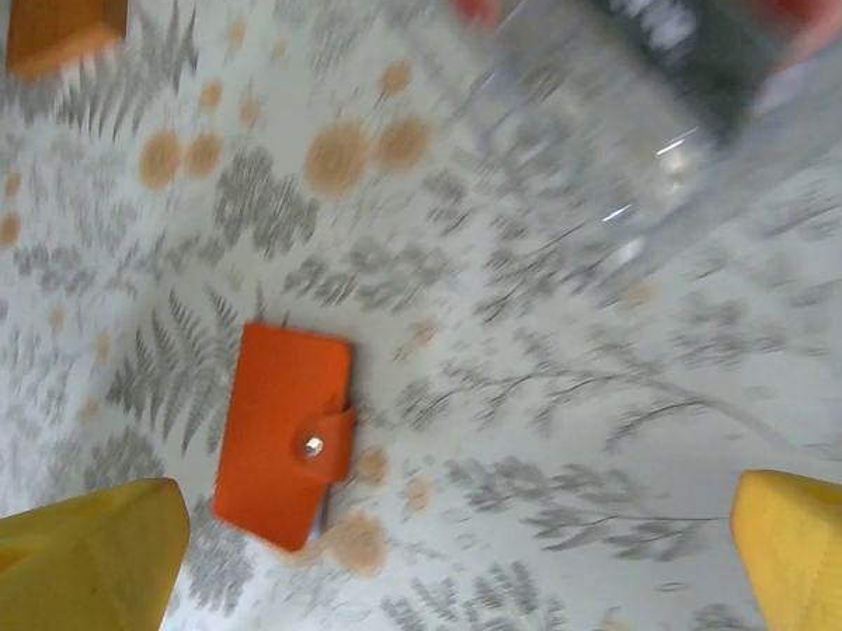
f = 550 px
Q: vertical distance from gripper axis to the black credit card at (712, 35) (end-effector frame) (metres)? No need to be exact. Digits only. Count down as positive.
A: -0.07
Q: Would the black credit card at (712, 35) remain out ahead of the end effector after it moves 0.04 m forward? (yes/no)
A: yes
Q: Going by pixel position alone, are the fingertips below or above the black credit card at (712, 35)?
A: below
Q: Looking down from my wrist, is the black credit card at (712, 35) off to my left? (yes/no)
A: no
